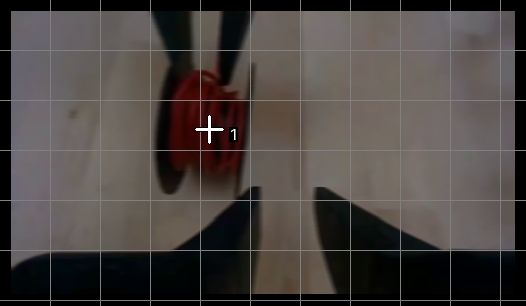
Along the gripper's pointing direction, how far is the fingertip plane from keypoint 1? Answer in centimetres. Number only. 1.3
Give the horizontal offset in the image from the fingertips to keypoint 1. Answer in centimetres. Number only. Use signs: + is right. -3.5
